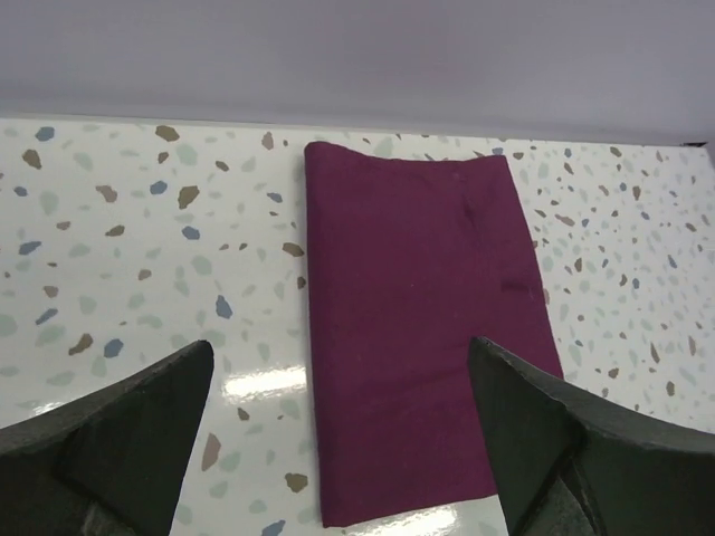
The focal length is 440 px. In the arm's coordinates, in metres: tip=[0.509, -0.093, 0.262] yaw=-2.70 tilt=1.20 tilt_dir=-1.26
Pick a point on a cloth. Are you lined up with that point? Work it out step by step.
Cloth: pixel (422, 267)
Spot straight below the gripper: (258, 392)
Offset right in the image ≈ 0.156 m
Offset up in the image ≈ 0.128 m
Image right, in the arm's axes = (cos(yaw), sin(yaw)) = (cos(-2.70), sin(-2.70)) = (-0.904, -0.427)
Image up, in the arm's axes = (-sin(yaw), cos(yaw)) = (0.427, -0.904)
Move = offset right * image right + offset up * image up = 0.156 * (-0.904, -0.427) + 0.128 * (0.427, -0.904) = (-0.086, -0.182) m
Target = tip + move = (0.509, -0.093) + (-0.086, -0.182) = (0.423, -0.275) m
Distance to move = sqrt((-0.086)^2 + (-0.182)^2) = 0.201 m
Lined up (within 0.02 m)? 0.201 >= 0.02, so no
